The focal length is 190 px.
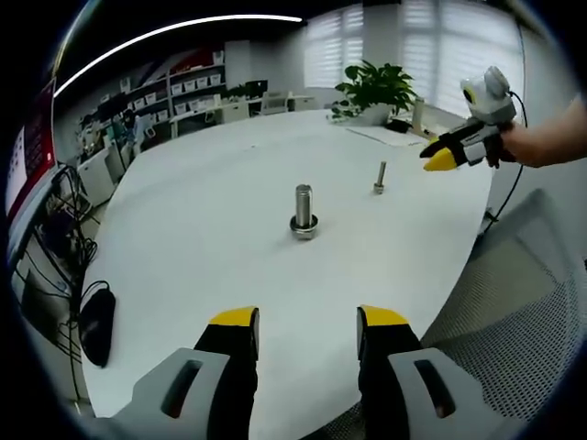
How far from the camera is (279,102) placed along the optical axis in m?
2.66

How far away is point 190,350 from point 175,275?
0.598ft

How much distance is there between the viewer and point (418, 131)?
0.88m

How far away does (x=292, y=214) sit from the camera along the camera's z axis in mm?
289

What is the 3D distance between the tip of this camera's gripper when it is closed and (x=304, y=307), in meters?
0.06

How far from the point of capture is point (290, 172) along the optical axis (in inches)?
15.74

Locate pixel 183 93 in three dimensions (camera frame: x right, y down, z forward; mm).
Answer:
(-3091, -3285, 3390)

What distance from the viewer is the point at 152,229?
0.858ft

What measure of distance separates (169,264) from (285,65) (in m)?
5.25

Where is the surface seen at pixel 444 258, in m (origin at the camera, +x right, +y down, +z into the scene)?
(0.195, 0.049, 0.218)

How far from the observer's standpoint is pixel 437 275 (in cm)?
19.8

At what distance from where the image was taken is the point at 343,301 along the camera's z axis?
183 millimetres

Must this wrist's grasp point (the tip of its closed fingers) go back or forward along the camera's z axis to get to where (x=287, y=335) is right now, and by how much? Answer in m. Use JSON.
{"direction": "forward", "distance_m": 0.031}

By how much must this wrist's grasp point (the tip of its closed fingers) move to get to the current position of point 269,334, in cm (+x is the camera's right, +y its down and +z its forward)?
(-3.1, 5.2, 3.1)

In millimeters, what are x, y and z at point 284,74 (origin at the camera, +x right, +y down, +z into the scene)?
(-513, -3691, 3782)

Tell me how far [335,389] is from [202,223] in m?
0.28

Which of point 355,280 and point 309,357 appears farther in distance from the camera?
point 355,280

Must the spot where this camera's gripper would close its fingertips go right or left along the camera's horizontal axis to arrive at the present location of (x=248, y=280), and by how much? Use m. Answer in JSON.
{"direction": "left", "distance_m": 0.061}

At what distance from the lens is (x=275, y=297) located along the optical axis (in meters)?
0.19

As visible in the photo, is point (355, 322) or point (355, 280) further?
point (355, 280)

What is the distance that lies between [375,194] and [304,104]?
9.622ft

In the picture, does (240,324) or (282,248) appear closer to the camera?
(240,324)

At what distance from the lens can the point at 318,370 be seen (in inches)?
5.09

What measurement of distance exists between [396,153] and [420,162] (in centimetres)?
8.1

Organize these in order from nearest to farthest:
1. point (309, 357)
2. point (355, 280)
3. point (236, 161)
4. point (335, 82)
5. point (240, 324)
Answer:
1. point (240, 324)
2. point (309, 357)
3. point (355, 280)
4. point (236, 161)
5. point (335, 82)

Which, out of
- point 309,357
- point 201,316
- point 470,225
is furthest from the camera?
point 470,225

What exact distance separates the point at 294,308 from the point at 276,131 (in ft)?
2.23
